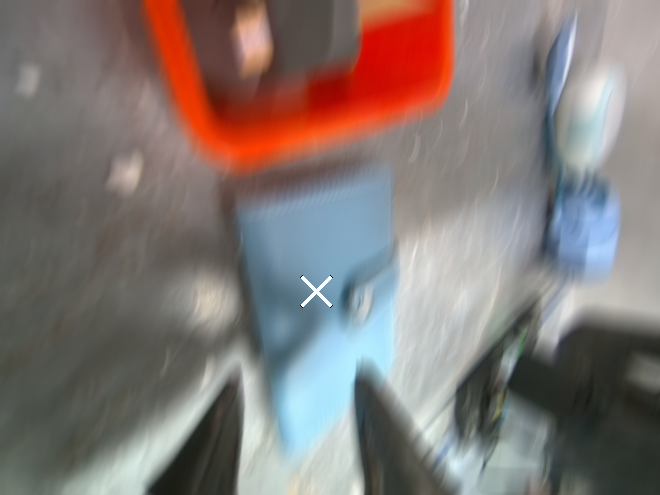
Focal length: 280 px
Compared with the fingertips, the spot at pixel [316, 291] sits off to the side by 0.3 inches right.
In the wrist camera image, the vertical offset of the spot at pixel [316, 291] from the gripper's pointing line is 0.8 inches up.
